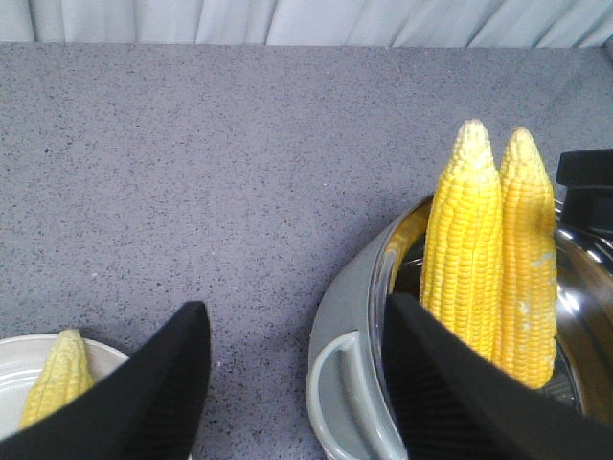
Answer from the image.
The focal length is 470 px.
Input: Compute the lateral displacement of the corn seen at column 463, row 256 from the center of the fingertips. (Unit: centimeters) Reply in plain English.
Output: The side-to-side move that centers the gripper on the corn seen at column 463, row 256 is 10.6 cm right.
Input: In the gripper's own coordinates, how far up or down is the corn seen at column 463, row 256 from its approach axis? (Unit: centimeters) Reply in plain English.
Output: For the arm to point straight at the corn seen at column 463, row 256, its up/down shift in the gripper's own frame is 6.2 cm down.
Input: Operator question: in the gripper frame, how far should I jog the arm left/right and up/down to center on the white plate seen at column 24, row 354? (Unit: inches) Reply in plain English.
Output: To line the gripper up with the white plate seen at column 24, row 354 in its own frame, it should move 6.9 in left and 5.1 in down.
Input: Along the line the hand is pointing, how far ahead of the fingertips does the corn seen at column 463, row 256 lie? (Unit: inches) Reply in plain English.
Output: In the pointing direction, the distance still to close between the jaws and the corn seen at column 463, row 256 is 6.3 in.
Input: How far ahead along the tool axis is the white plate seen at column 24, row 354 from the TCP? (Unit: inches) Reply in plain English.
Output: In the pointing direction, the distance still to close between the jaws and the white plate seen at column 24, row 354 is 6.3 in.
